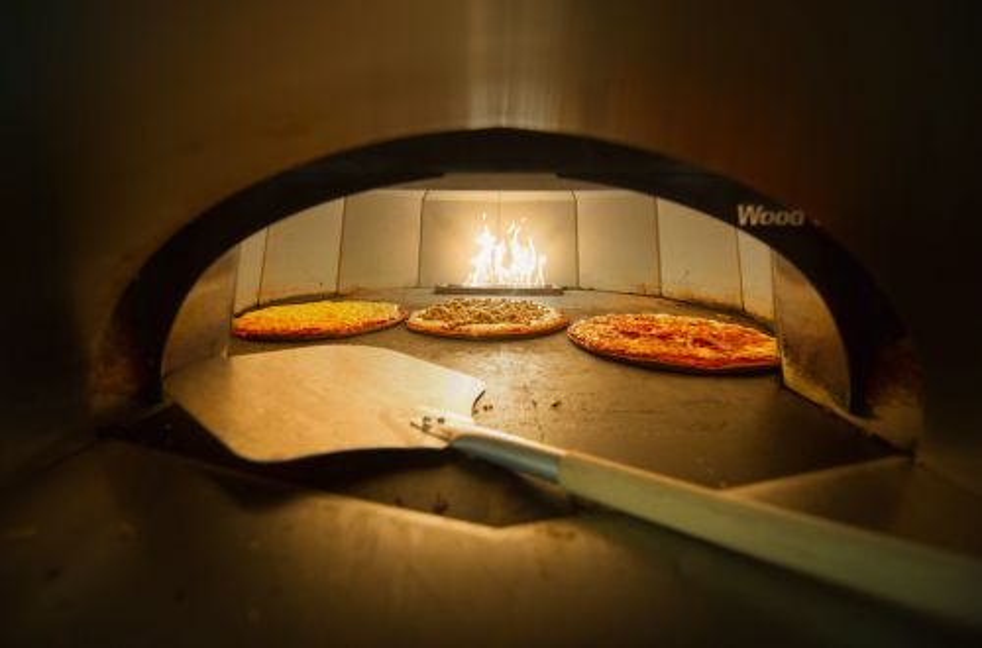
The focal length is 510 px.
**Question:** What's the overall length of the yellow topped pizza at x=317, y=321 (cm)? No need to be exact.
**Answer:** 32

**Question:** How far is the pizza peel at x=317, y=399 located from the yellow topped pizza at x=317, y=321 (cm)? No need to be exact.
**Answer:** 43

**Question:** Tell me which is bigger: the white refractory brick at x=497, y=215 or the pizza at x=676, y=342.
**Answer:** white refractory brick

